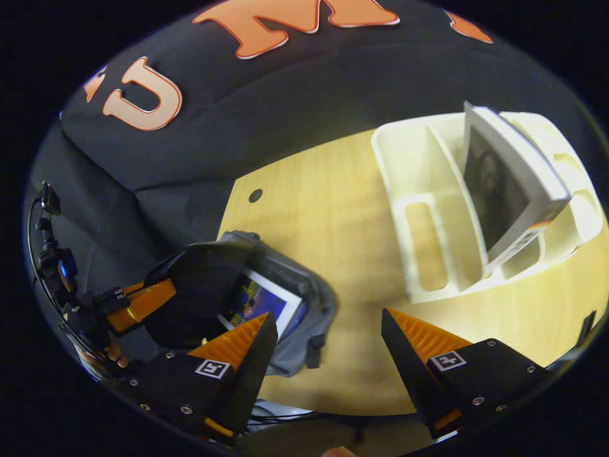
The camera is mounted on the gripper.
Between the spot at (394, 325) and the spot at (287, 156), what's the distance?
A) 638 millimeters B) 363 millimeters
A) 638 millimeters

Tell me the distance from the viewpoint to the spot at (251, 331).
A) 113 millimeters B) 391 millimeters C) 210 millimeters D) 61 millimeters
A) 113 millimeters

Range to the spot at (394, 325)?
A) 232 millimeters B) 109 millimeters C) 51 millimeters D) 493 millimeters
B) 109 millimeters

Okay, the spot at (282, 249) versus the spot at (441, 127): which one's closer to the camera?
A) the spot at (441, 127) B) the spot at (282, 249)
A) the spot at (441, 127)

What's the distance from my viewpoint to the spot at (212, 190)?
A) 1343 millimeters B) 798 millimeters
B) 798 millimeters

